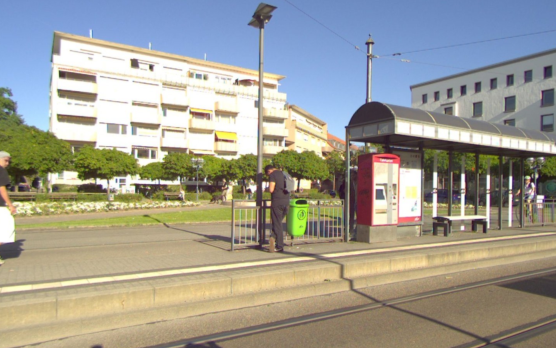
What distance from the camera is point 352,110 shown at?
859 cm

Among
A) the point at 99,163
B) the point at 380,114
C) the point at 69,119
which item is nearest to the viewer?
the point at 380,114

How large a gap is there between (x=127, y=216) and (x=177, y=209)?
399 cm

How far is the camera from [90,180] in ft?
144

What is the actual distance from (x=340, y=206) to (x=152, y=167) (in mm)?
36032

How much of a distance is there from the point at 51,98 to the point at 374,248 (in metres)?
46.6

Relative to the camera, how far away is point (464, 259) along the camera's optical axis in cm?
744

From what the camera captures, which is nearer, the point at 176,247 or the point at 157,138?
the point at 176,247

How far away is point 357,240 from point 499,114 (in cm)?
5314

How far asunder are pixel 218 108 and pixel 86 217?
1655 inches

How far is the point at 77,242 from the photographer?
8.02m

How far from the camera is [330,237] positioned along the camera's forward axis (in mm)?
8906

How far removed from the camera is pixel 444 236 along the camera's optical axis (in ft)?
30.6

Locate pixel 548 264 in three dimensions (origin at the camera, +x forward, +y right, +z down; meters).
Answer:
(7.81, 5.35, 1.74)

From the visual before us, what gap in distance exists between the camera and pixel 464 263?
7395 millimetres

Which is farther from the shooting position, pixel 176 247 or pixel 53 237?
pixel 53 237

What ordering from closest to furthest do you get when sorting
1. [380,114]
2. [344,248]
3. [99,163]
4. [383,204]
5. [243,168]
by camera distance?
[344,248] < [380,114] < [383,204] < [99,163] < [243,168]

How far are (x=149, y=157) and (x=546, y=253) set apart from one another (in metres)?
45.3

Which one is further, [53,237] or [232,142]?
[232,142]

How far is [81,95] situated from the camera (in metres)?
45.1

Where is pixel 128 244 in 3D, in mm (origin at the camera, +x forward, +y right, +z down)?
(7721, -3099, 1394)

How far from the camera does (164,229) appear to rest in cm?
1136

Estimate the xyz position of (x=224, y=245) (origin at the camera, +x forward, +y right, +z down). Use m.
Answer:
(7.64, -1.10, 1.39)
